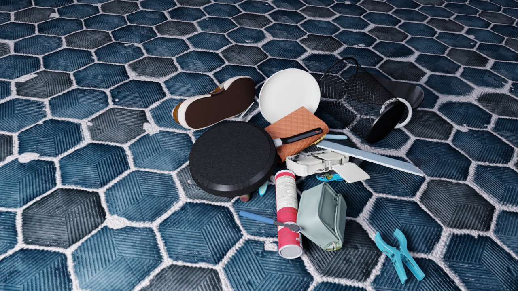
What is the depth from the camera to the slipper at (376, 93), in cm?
122.4
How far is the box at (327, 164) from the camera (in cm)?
90.9
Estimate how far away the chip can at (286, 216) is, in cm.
84.6
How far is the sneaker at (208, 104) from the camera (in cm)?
112.5
